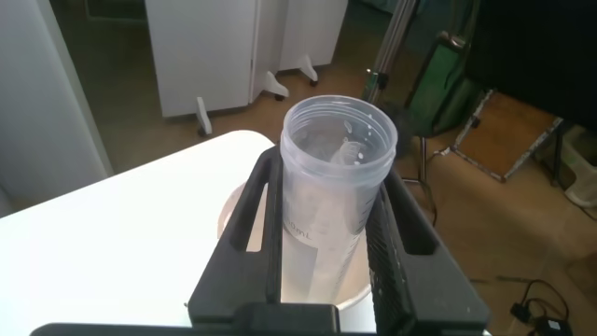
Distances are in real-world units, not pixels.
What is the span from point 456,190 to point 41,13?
4.963ft

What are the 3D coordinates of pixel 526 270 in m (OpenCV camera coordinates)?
(0.880, 0.378, 1.144)

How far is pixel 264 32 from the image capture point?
129.3 centimetres

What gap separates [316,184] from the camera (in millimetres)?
93

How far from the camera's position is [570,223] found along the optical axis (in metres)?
1.384

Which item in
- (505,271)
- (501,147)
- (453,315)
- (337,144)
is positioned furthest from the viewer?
(501,147)

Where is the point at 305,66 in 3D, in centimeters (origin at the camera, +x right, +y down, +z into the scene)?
(5.5, -61.2, 177.3)

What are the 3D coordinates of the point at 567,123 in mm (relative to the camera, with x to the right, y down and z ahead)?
(1332, -233, 1469)

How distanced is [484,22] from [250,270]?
4.248ft

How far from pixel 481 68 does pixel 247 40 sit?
3.087 ft

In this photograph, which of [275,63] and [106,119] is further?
[275,63]

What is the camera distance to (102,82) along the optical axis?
1489mm

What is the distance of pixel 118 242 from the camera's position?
20.3 cm

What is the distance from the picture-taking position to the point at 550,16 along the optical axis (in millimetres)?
897

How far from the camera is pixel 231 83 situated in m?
1.338

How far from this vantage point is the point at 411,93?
63.61 inches

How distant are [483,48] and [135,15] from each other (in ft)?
7.140

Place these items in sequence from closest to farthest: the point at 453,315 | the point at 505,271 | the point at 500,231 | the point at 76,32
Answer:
1. the point at 453,315
2. the point at 505,271
3. the point at 500,231
4. the point at 76,32

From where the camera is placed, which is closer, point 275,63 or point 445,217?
point 445,217

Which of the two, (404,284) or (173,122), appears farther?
(173,122)

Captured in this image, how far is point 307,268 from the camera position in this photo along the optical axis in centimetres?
12.2

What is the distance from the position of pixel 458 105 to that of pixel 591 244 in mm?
836

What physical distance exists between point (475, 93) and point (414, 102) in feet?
0.939
